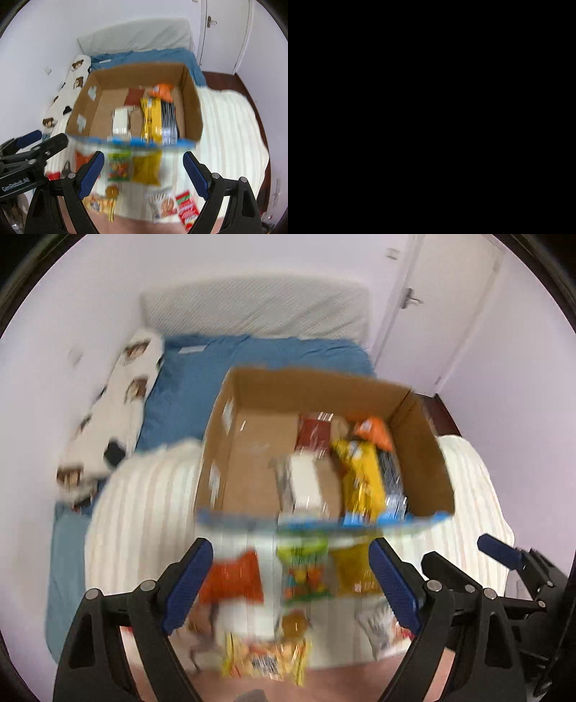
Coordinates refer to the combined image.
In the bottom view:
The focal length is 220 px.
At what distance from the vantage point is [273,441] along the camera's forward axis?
386mm

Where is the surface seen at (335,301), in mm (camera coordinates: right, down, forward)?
(293, -1128, 1058)

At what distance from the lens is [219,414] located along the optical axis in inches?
12.43

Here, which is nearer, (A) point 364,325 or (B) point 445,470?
(B) point 445,470

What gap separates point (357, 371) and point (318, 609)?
3.830ft

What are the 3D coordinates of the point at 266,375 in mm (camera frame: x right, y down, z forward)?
(-39, -170, 339)

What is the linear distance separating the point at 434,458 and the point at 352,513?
0.158 metres

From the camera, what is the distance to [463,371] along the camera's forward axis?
4.547 feet

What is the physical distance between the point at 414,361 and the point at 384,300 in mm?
671

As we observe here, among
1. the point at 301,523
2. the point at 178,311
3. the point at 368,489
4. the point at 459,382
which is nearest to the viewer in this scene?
the point at 301,523

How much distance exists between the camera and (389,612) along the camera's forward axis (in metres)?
0.267

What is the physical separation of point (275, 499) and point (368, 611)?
0.226 m

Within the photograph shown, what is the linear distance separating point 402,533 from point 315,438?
0.222 metres

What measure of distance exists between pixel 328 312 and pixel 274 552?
4.804 feet

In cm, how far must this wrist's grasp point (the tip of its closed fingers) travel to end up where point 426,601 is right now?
8.6

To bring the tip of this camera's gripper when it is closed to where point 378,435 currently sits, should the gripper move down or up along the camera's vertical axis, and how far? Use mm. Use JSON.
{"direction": "up", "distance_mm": 108}

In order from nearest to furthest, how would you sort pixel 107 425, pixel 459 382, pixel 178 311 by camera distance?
pixel 107 425 < pixel 178 311 < pixel 459 382

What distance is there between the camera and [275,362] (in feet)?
3.565

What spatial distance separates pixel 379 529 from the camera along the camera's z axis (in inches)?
10.58

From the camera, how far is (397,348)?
1.424 metres

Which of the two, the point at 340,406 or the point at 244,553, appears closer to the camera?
the point at 244,553

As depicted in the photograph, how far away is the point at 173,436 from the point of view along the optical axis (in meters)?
0.818

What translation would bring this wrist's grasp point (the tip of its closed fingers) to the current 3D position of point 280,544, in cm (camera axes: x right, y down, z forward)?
(-1.2, 6.2, 17.9)

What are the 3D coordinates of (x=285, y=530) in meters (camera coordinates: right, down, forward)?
(-0.006, 0.064, 0.266)

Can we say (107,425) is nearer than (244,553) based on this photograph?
No

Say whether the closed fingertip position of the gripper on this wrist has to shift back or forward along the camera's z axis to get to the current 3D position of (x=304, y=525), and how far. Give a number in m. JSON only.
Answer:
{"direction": "forward", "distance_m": 0.109}

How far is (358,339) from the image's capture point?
130.1 centimetres
